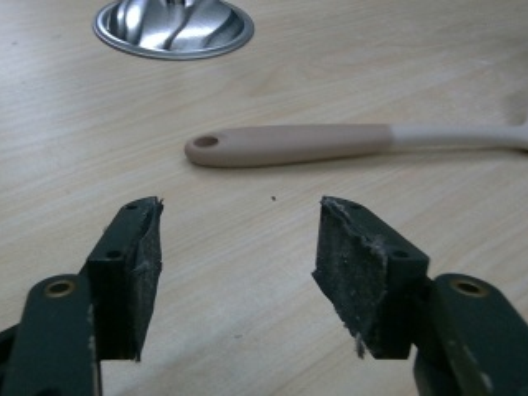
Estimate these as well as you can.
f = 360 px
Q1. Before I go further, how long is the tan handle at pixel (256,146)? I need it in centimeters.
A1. 12.5 centimeters

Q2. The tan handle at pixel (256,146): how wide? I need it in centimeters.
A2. 2.1 centimeters

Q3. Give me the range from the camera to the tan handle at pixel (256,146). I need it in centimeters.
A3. 20.0 centimeters

